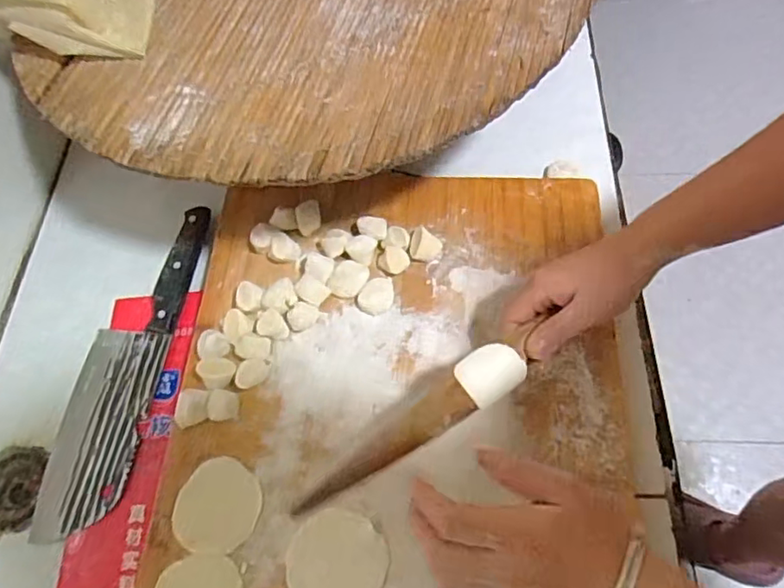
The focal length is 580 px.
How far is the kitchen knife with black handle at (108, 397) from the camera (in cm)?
53.0
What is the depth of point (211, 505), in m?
0.450
